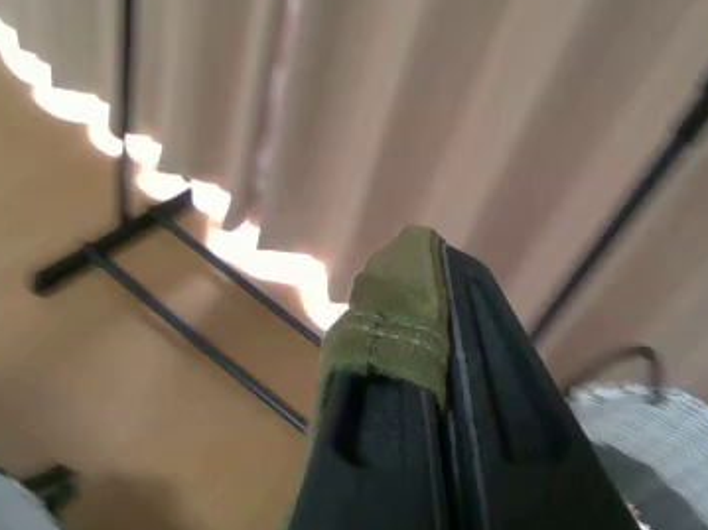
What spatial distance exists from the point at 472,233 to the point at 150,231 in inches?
26.88

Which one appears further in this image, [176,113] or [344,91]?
[176,113]

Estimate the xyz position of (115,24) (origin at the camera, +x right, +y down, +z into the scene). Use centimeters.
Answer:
(-45.0, -45.7, 126.1)

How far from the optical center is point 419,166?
3.412 feet

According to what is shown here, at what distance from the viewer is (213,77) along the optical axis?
121.7 cm

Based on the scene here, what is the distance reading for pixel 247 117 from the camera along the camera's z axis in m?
1.15

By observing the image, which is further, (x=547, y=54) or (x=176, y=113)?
(x=176, y=113)

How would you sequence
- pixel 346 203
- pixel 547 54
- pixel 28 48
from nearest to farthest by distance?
pixel 547 54 < pixel 346 203 < pixel 28 48

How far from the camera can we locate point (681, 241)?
2.664 feet

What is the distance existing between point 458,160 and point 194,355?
1.885 ft

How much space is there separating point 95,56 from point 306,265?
660 millimetres

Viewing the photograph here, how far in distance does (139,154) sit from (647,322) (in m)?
1.10

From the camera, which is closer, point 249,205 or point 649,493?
point 649,493

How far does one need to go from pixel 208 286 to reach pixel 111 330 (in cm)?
19.7

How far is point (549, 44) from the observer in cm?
76.8

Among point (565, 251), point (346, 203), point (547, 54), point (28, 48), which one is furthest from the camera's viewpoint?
point (28, 48)

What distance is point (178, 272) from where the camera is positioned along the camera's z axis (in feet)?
4.17

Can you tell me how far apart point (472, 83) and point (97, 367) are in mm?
764

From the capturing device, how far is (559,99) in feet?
2.64

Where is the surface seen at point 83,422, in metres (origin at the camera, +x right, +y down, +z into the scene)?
(-0.427, 0.252, 1.032)

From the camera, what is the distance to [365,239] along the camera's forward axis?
1.16m

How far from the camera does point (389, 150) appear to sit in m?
1.02

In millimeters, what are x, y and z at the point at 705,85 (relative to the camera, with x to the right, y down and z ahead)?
(297, -151, 534)
